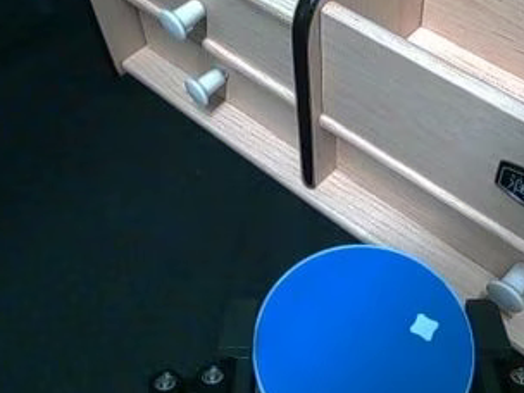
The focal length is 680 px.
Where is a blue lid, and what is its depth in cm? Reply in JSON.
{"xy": [362, 335], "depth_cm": 15.0}
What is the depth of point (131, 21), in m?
0.287
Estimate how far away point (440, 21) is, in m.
0.243
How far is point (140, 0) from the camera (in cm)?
26.5
